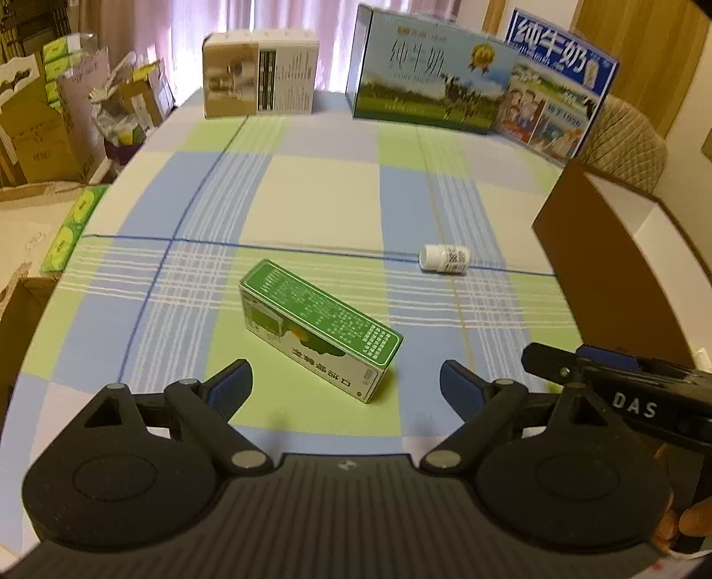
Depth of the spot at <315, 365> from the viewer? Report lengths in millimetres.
232 mm.

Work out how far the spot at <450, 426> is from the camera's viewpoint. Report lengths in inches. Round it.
9 in.

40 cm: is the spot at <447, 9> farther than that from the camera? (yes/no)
Yes.

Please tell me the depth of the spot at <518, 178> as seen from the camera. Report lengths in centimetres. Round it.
49 cm.

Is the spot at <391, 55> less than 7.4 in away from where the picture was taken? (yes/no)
No.

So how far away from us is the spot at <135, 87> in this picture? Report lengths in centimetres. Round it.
71 cm.

